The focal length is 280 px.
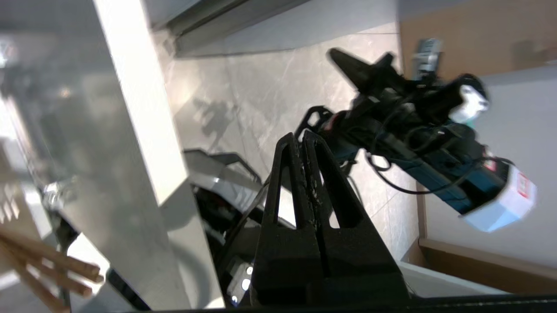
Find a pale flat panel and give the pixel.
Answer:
(144, 130)

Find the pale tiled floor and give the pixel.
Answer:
[260, 86]

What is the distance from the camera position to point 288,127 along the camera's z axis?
1.342m

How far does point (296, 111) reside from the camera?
1370 mm
